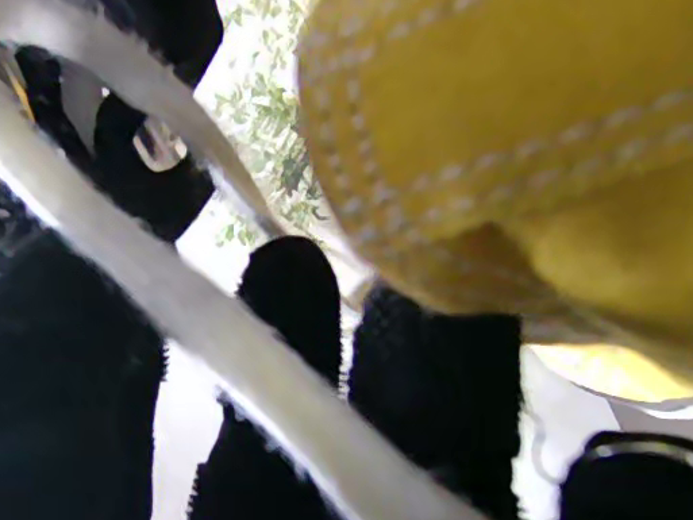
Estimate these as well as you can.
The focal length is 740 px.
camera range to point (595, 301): 0.066 metres
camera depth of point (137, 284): 0.074 metres
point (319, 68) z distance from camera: 0.062 metres
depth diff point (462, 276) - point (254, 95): -0.536 metres
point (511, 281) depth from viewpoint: 0.066 metres
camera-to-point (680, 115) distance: 0.056 metres
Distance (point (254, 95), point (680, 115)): 0.568 metres
